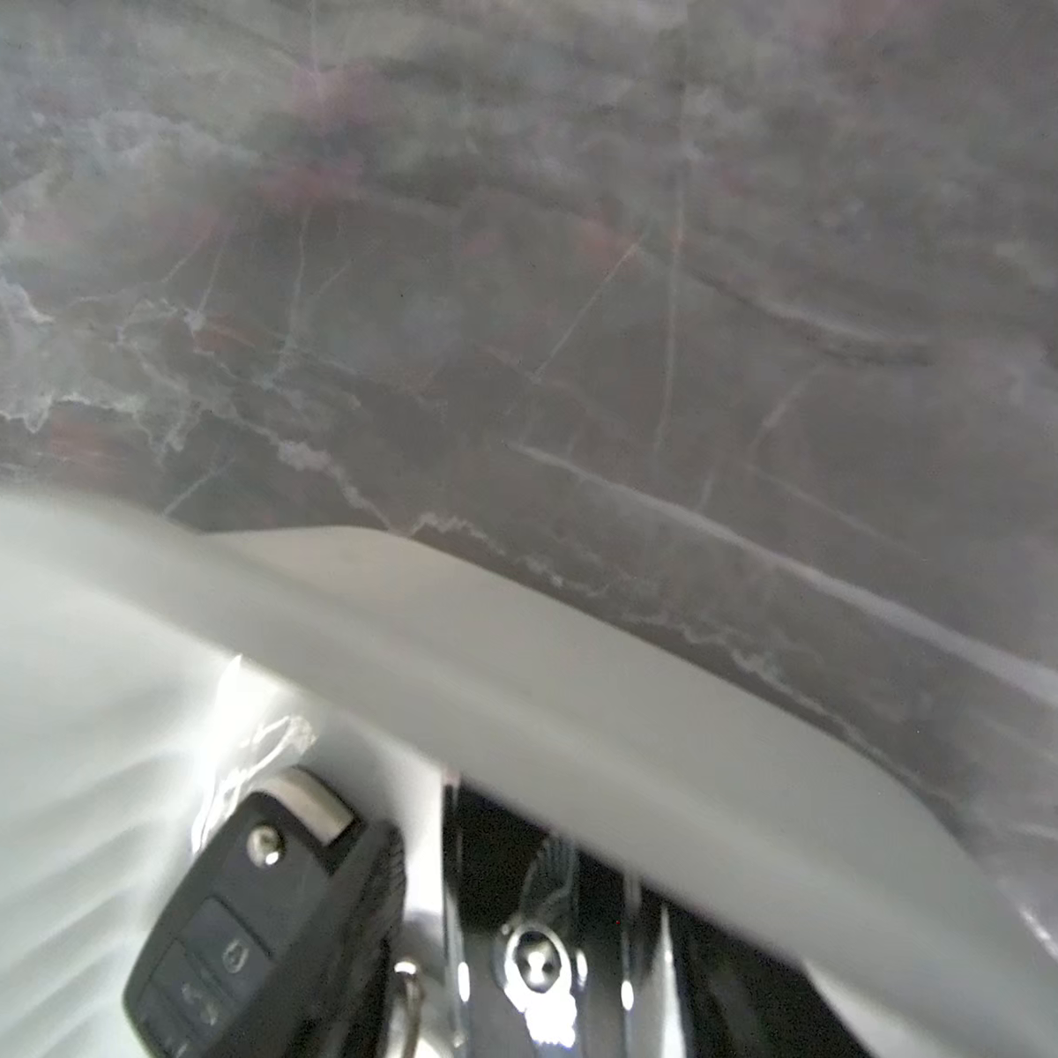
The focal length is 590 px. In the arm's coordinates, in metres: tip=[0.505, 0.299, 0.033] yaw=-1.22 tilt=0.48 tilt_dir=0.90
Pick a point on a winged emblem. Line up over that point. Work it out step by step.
Winged emblem: pixel (545, 944)
Where the gripper would land: (514, 854)
Offset right in the image ≈ 0.007 m
Offset up in the image ≈ -0.008 m
Image right, in the arm's axes = (cos(yaw), sin(yaw)) = (cos(-1.22), sin(-1.22)) = (0.344, -0.939)
Image up, in the arm's axes = (-sin(yaw), cos(yaw)) = (0.939, 0.344)
Move = offset right × image right + offset up × image up = 0.007 × (0.344, -0.939) + (-0.008) × (0.939, 0.344) = (-0.005, -0.009) m
Target = tip + move = (0.505, 0.299) + (-0.005, -0.009) = (0.500, 0.290) m
Length of the move = √((-0.005)² + (-0.009)²) = 0.010 m
Already lined up (within 0.02 m)? 0.010 < 0.02, so yes
